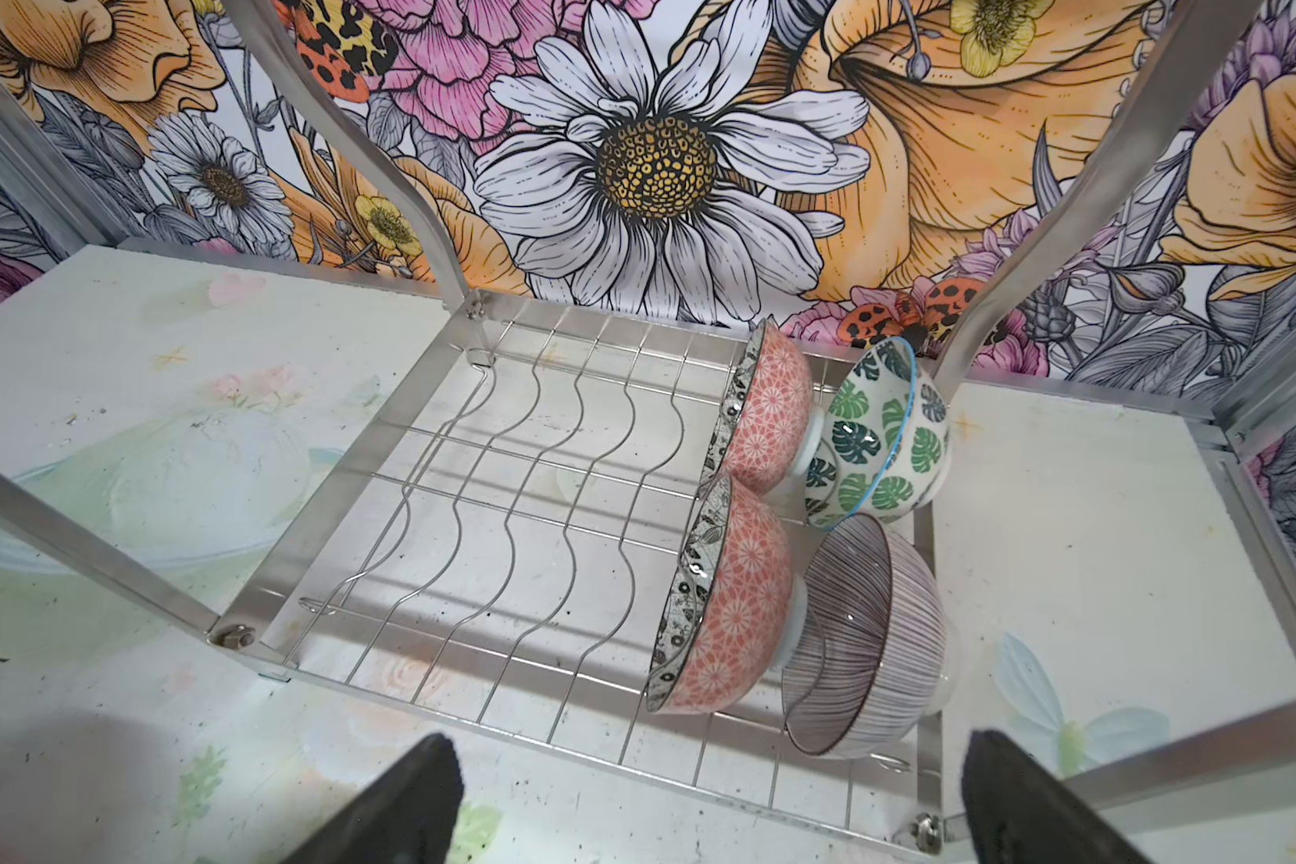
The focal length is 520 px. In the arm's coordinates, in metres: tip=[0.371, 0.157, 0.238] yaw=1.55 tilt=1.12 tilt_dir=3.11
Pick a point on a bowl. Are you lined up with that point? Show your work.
Bowl: at (854, 621)
Where the gripper would land if lowered vertically: (694, 845)
Offset right in the picture: about 0.089 m
Offset up in the picture: about 0.095 m
Picture right, in the arm's axes = (cos(yaw), sin(yaw)) = (cos(1.55), sin(1.55)) = (0.021, 1.000)
Picture up, in the arm's axes = (-sin(yaw), cos(yaw)) = (-1.000, 0.021)
Move = offset right * picture right + offset up * picture up = 0.089 * (0.021, 1.000) + 0.095 * (-1.000, 0.021) = (-0.093, 0.091) m
Goal = tip + move = (0.371, 0.157) + (-0.093, 0.091) = (0.278, 0.248) m
Distance to move = sqrt((-0.093)^2 + 0.091^2) = 0.130 m
Lined up (within 0.02 m)? 0.130 >= 0.02, so no
